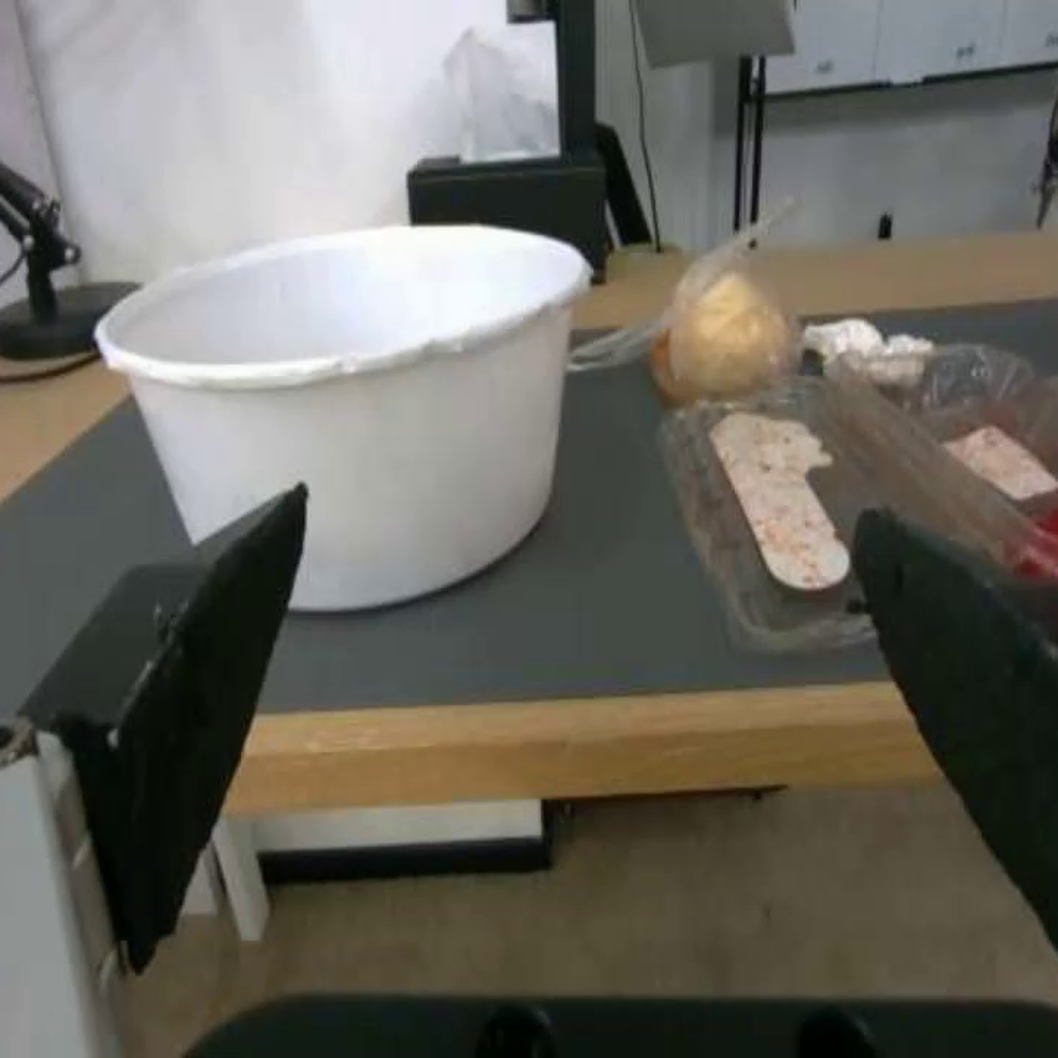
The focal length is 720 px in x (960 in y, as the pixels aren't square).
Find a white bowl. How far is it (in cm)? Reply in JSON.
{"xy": [363, 398], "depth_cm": 26.1}
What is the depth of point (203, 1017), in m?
1.063
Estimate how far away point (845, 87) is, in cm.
300.1
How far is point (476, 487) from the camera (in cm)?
30.0
